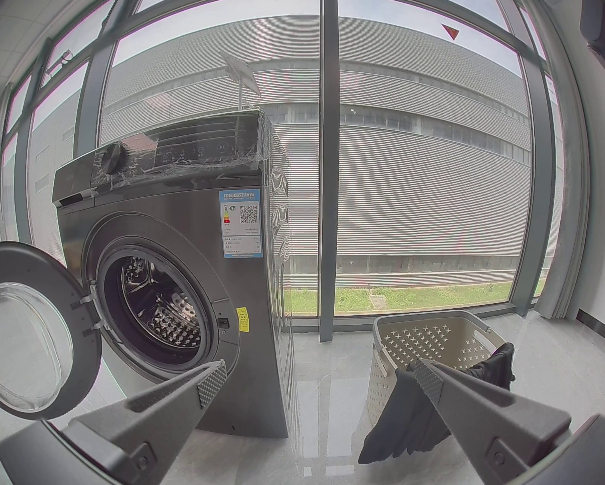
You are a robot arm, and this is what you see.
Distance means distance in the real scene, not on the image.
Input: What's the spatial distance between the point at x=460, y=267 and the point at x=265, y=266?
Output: 124.9 cm
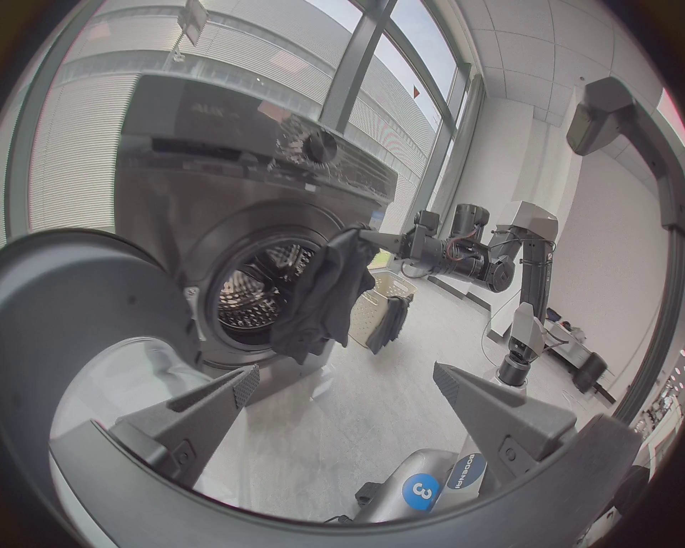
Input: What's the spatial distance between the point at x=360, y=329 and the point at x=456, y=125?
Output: 253.7 cm
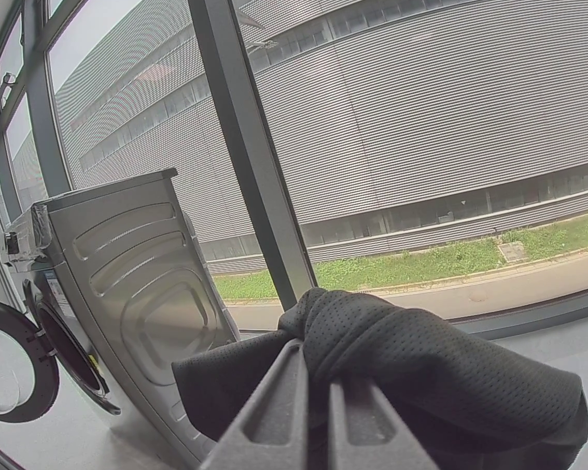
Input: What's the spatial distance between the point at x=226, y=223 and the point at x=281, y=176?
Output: 31.6 cm
